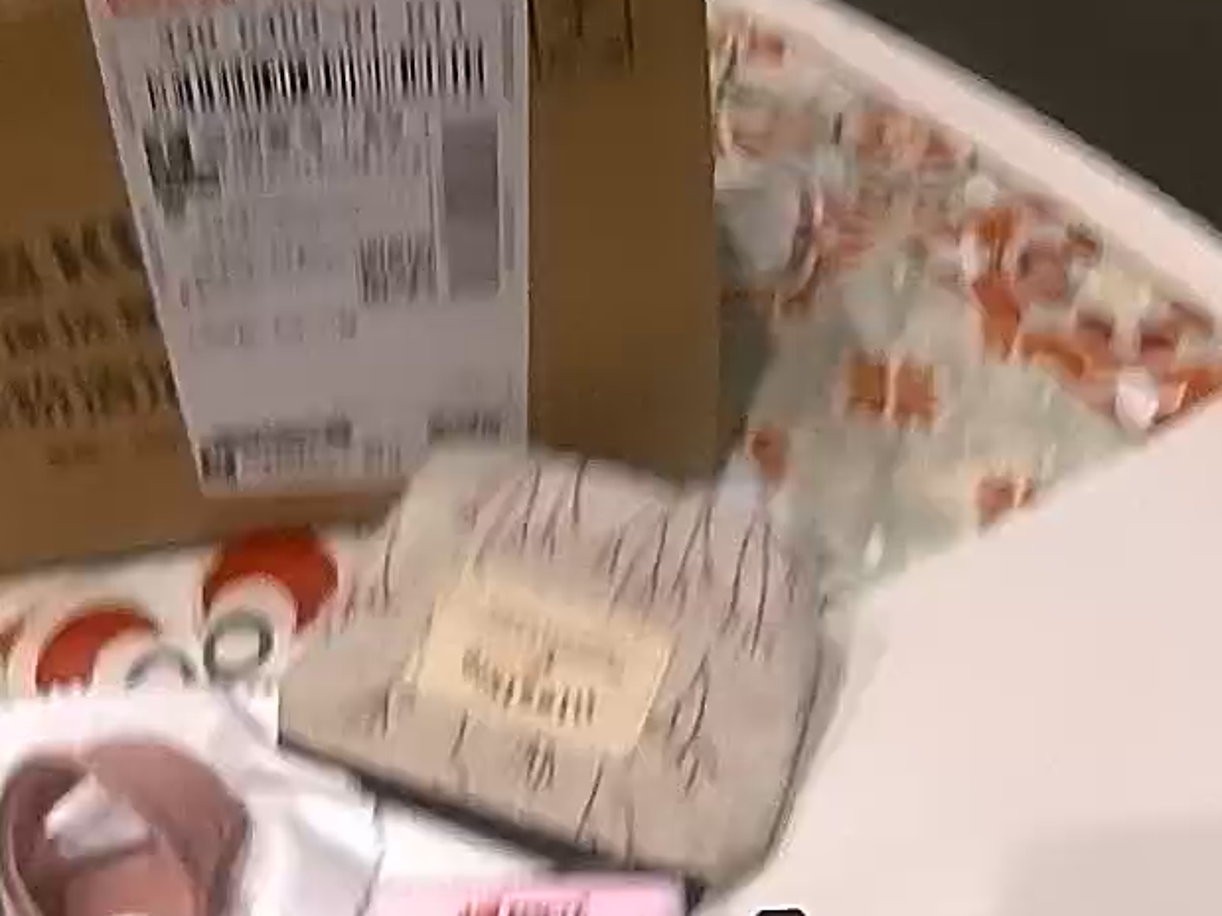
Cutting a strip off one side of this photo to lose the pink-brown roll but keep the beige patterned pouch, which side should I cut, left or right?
left
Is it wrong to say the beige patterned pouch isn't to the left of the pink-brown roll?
no
